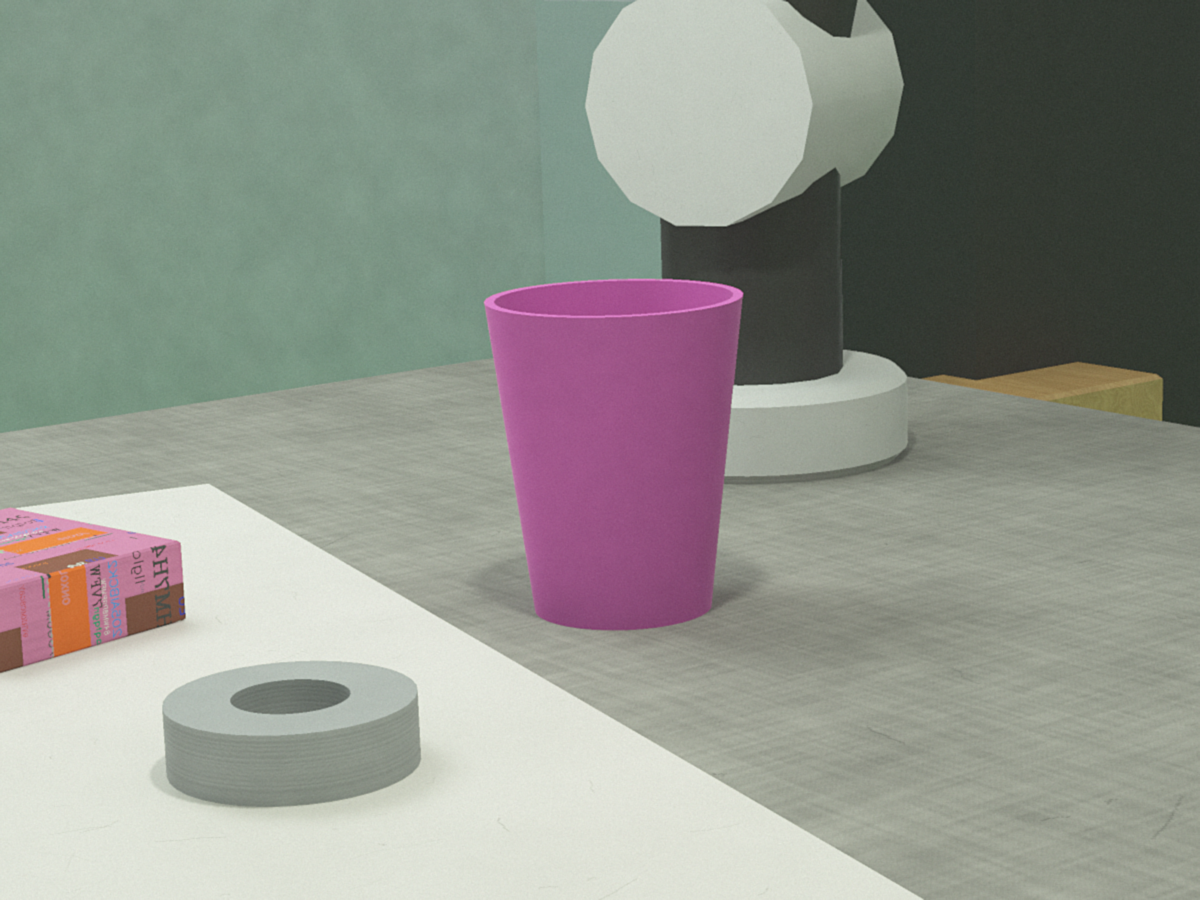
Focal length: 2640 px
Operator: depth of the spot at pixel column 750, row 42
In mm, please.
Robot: 998 mm
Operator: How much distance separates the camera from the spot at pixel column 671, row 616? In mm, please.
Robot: 831 mm
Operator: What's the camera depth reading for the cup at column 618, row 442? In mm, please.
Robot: 808 mm
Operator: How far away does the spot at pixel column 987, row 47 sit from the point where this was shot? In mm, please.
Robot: 2343 mm
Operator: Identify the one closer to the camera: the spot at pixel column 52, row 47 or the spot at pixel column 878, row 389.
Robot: the spot at pixel column 878, row 389
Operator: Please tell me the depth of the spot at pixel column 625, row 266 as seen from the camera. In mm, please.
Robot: 2619 mm
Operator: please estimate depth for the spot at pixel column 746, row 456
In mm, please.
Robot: 1024 mm
